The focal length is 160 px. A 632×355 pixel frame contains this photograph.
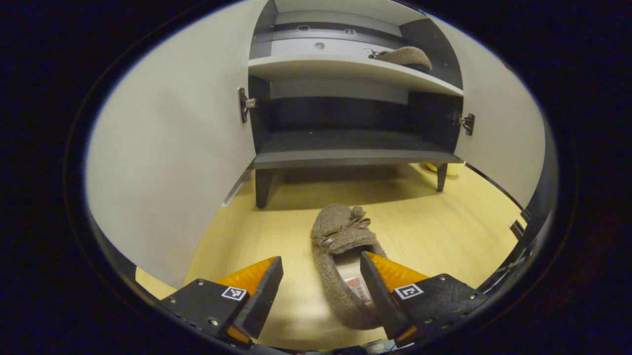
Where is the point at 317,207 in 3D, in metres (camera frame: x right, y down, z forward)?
(0.002, 0.065, 0.317)

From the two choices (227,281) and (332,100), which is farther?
(332,100)

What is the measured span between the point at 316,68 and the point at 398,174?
0.385m

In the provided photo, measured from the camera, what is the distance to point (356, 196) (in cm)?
34.9

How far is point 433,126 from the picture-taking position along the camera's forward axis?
34.0 centimetres

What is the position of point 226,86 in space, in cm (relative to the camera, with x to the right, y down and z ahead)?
(-10.9, -12.7, 13.6)

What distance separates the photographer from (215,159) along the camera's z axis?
14.0 centimetres

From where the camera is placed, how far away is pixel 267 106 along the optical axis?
1.176 ft

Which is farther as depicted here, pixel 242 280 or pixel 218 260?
pixel 218 260

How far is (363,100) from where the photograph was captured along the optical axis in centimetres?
44.5

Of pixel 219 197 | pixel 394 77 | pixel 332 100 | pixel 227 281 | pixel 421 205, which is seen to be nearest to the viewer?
pixel 227 281

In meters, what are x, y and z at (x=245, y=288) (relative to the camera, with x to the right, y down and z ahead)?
(-0.052, 0.090, 0.079)

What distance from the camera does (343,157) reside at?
0.268 m

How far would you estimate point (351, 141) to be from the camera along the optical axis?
0.342 m

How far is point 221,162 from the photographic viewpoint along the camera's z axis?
0.154 meters

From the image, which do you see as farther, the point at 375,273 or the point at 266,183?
the point at 266,183

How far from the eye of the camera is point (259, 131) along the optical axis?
0.290 metres

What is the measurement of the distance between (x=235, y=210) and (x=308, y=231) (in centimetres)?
16.2

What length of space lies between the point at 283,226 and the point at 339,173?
24.0 cm

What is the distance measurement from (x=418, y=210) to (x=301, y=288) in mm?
290

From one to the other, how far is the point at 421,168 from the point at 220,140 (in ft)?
1.859

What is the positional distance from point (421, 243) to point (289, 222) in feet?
0.821

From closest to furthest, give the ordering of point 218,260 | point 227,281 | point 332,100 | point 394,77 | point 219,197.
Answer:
point 227,281, point 219,197, point 218,260, point 394,77, point 332,100
